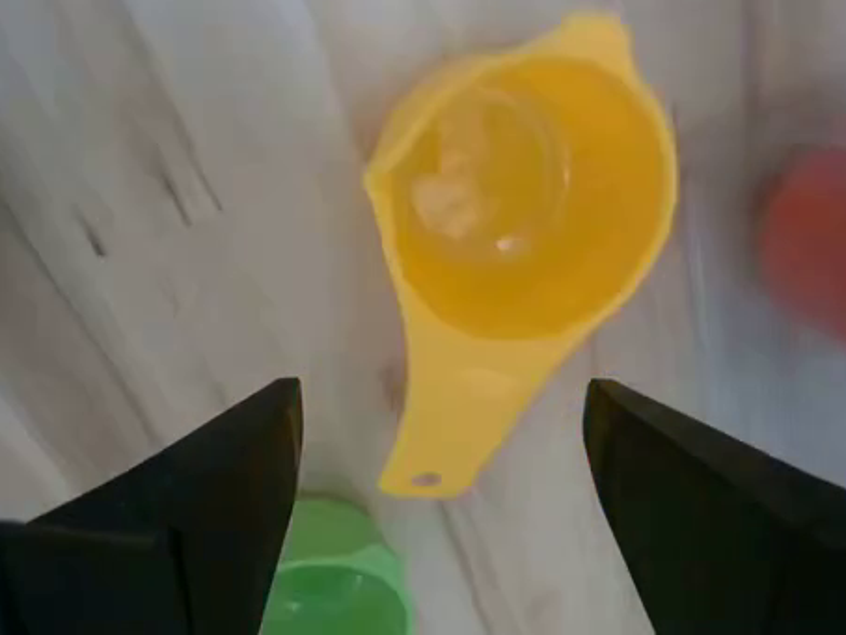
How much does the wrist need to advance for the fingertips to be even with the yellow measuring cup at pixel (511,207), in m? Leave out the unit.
0.086

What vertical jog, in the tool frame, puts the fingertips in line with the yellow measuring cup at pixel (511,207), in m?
0.017 up

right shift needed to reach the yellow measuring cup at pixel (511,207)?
Yep

